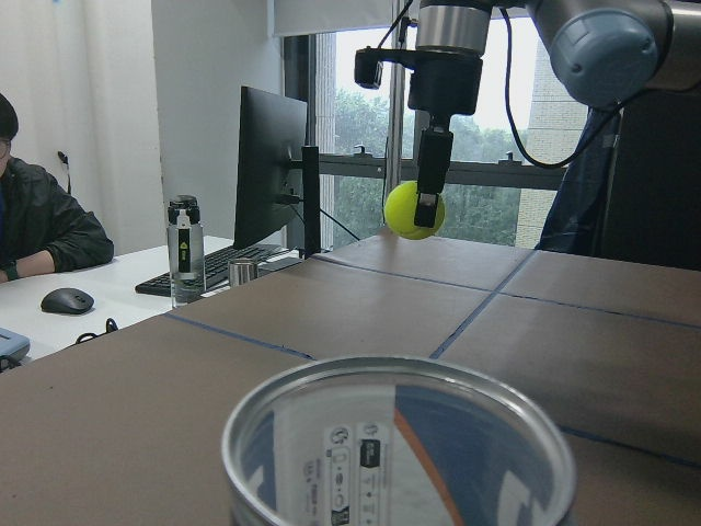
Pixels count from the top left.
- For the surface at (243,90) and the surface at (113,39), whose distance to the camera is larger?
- the surface at (113,39)
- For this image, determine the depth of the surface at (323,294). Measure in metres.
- 0.870 m
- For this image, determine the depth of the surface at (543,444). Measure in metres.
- 0.127 m
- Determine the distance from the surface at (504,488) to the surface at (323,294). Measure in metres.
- 0.733 m
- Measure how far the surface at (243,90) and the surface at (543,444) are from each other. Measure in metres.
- 0.934 m
